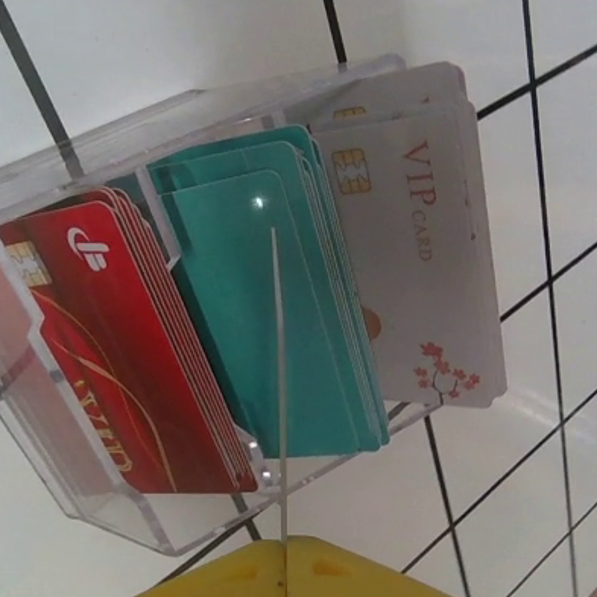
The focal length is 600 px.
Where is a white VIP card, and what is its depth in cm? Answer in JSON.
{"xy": [404, 166], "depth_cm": 15.5}
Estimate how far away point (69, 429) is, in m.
0.17
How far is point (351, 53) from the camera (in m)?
0.20
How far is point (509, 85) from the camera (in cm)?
25.3
